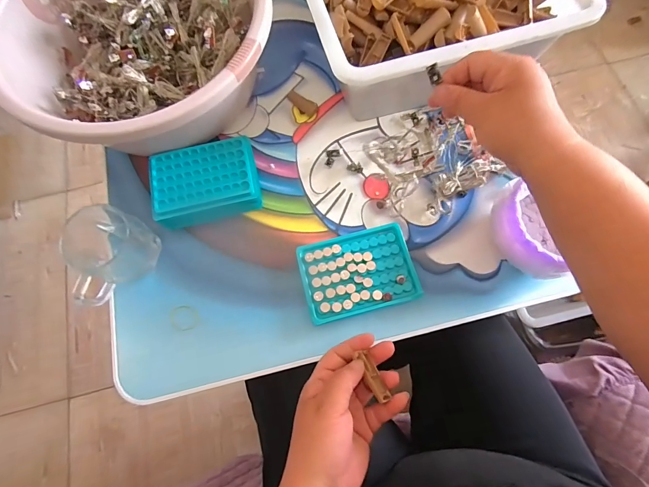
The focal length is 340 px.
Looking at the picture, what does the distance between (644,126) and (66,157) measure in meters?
1.841

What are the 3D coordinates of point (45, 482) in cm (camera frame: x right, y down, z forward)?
(-66.5, 56.9, 83.8)

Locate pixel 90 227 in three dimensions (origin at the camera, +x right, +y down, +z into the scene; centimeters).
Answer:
(-29.0, -2.1, 42.5)

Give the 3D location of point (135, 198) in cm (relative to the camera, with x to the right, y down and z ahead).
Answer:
(-24.7, -6.0, 44.7)

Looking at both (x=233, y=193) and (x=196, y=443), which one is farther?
(x=196, y=443)

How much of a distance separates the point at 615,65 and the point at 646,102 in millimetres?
186

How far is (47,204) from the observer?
3.513 ft

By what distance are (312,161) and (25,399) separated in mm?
978

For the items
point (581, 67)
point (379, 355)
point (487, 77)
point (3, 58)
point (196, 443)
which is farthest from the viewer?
point (581, 67)

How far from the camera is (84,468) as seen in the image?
0.841 meters

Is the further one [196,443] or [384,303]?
[196,443]

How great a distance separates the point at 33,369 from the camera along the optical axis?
0.894 m

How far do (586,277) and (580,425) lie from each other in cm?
34.6

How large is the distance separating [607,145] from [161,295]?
4.459 feet

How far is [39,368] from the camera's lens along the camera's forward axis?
894mm

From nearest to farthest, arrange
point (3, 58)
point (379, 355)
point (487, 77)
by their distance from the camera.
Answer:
point (487, 77) → point (379, 355) → point (3, 58)

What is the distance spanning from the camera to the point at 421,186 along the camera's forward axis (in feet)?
1.477

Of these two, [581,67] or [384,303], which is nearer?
[384,303]

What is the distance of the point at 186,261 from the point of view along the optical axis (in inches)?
17.36

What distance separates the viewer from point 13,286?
1001mm

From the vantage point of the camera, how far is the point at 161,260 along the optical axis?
0.432m

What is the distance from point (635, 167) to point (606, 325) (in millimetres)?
1175

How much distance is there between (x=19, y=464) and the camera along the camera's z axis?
33.21 inches
